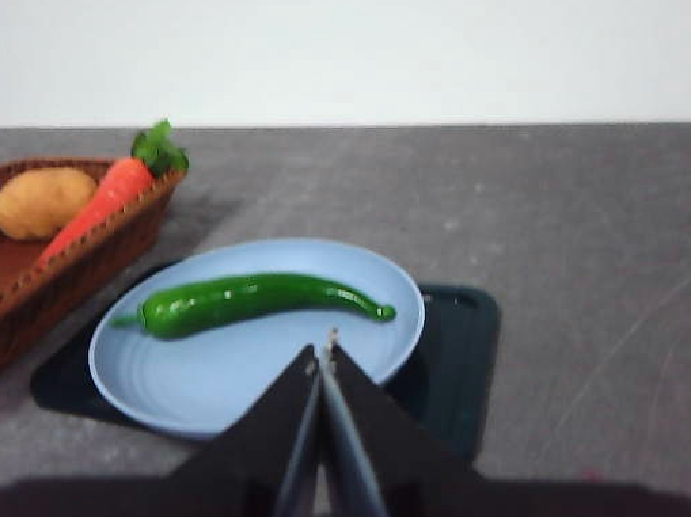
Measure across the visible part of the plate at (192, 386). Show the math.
Physical span ≈ 19.4 cm
Opposite edges: (94, 380), (411, 280)
Span in the image = √((411 - 94)² + (380 - 280)²) = 332 px
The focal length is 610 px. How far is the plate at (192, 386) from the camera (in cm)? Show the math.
Distance from the camera = focal length × physical span / span in the image = 610 × 19.4 / 332 = 35.6 cm
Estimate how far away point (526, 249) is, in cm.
46.6
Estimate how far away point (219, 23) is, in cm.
76.9
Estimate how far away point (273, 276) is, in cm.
40.6
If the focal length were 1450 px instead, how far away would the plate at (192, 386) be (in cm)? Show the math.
Distance from the camera = focal length × physical span / span in the image = 1450 × 19.4 / 332 = 84.7 cm
